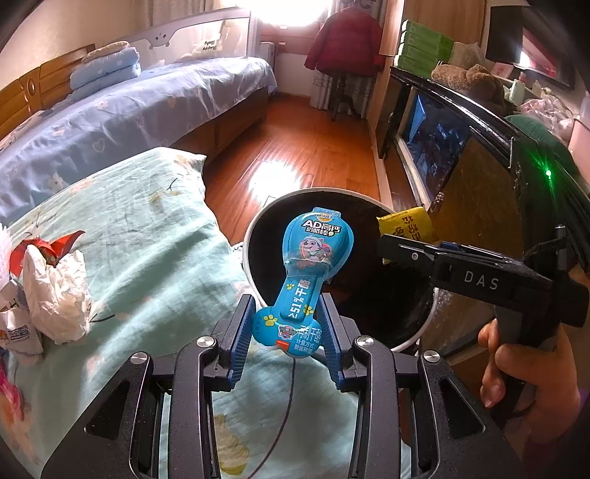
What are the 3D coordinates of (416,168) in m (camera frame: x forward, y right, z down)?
(0.692, 0.480, -0.268)

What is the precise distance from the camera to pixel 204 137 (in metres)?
0.870

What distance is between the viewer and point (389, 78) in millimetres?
1045

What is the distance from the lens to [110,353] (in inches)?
4.22

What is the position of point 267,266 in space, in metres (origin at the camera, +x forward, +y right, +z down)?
(0.234, -0.017, 0.025)

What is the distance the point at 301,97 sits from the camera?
2.127 metres

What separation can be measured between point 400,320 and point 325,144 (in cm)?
140.9

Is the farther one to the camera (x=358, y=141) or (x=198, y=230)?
(x=358, y=141)

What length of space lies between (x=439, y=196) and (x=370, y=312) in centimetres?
35.1

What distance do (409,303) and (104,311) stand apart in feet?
0.963

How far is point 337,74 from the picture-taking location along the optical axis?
5.343 feet

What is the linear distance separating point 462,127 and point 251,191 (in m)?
0.856

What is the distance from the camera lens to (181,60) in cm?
130.3

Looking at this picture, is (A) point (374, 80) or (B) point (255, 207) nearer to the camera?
(B) point (255, 207)

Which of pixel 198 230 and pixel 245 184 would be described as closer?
pixel 198 230

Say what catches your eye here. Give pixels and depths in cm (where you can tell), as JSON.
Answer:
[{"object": "teal floral bedding", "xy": [148, 240], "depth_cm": 17.3}, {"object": "yellow packet", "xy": [406, 225], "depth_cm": 16.7}, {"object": "dark cabinet", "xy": [461, 147], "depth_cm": 34.9}, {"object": "red wrapper", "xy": [52, 247]}, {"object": "blue snack wrapper", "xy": [308, 273], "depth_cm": 12.5}, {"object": "blue bed", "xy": [129, 122], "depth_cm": 44.4}]

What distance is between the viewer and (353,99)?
1.853m

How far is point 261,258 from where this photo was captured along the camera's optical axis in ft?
0.742
